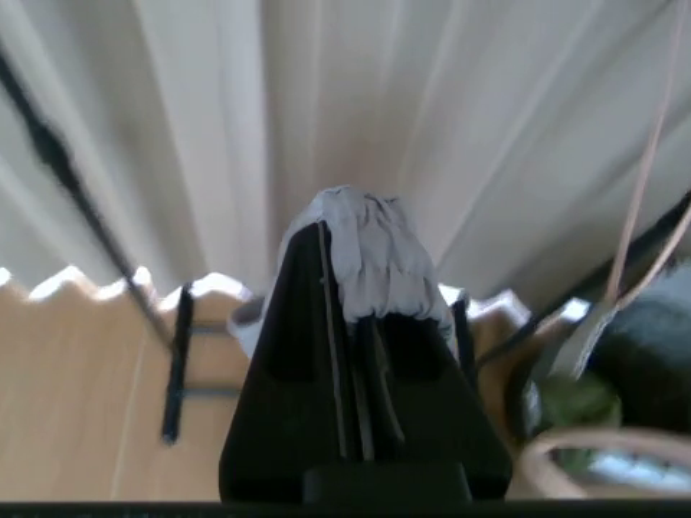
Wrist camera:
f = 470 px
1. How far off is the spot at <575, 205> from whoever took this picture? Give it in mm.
That's 895 mm.
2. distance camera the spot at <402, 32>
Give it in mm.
Somewhere near 569 mm.
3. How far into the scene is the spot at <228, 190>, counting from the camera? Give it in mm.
Approximately 888 mm.
